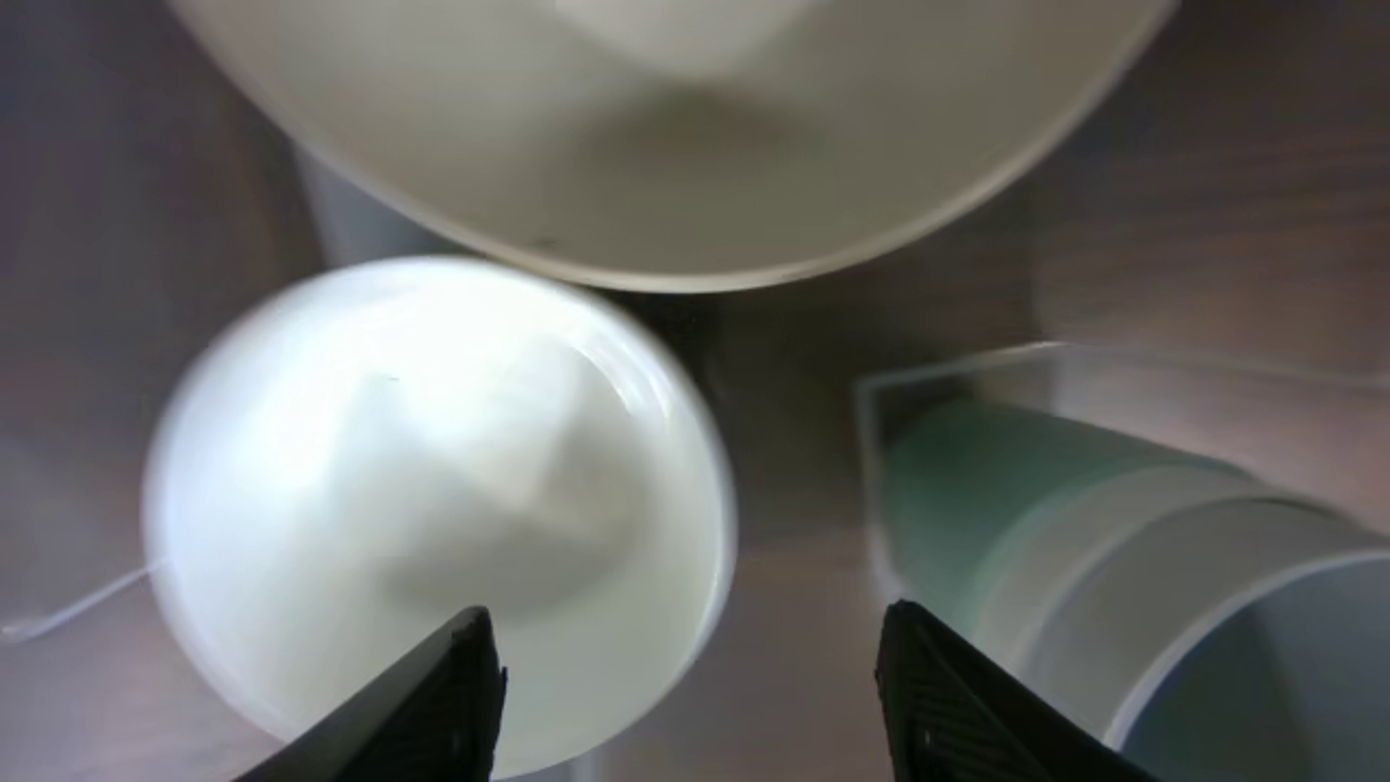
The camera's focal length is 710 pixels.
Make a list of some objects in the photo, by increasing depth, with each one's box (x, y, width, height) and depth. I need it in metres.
- white bowl: [174, 0, 997, 291], 0.165 m
- white bowl: [146, 258, 590, 520], 0.183 m
- green cup: [880, 400, 364, 232], 0.187 m
- clear plastic container: [856, 343, 534, 189], 0.243 m

